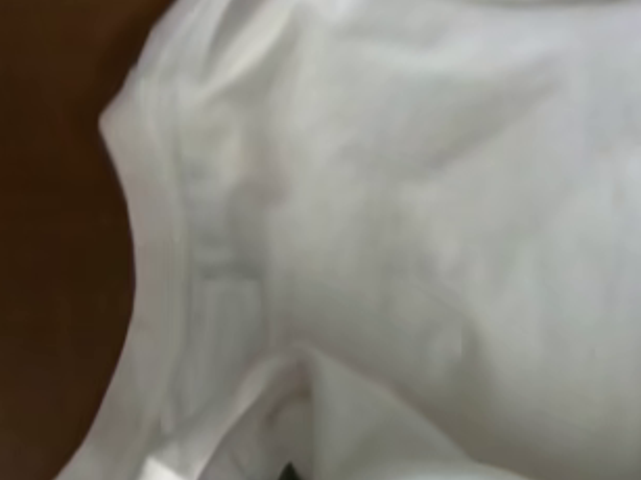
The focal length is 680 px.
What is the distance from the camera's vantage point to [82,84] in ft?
0.861

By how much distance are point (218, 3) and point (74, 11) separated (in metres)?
0.055

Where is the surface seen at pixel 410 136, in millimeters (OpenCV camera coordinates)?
(37, -42, 278)

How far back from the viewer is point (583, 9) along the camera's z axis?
0.953 feet

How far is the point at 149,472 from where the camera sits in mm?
252

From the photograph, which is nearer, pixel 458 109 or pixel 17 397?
pixel 17 397

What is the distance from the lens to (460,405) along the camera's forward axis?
0.277 metres

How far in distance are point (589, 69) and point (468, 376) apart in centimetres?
14.1

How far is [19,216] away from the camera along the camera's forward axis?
25.7 cm

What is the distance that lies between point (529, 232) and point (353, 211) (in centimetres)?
7.5

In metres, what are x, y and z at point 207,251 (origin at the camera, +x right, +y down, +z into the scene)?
(-0.044, 0.005, 0.265)

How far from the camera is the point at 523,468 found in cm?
28.0

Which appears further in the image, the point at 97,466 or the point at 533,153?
the point at 533,153

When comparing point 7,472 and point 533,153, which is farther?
point 533,153

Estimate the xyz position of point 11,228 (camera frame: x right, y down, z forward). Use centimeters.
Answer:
(-11.6, -0.4, 25.6)

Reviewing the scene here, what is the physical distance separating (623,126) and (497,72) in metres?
0.060

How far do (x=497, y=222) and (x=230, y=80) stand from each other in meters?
0.123

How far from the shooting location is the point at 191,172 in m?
0.266

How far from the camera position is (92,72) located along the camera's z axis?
0.864 ft

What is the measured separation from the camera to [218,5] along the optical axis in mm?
271
